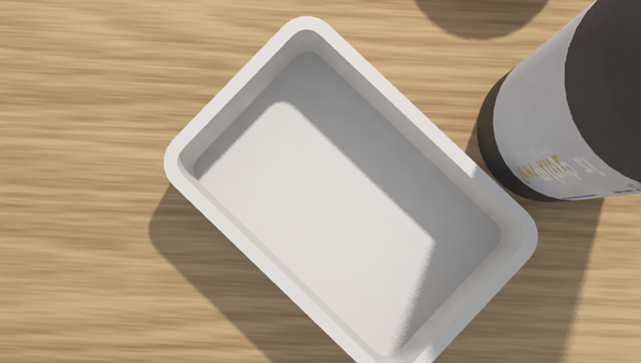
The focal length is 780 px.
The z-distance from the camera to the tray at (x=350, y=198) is 412 millimetres.
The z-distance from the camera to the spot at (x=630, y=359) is 411 millimetres.
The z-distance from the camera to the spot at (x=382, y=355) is 406 millimetres.
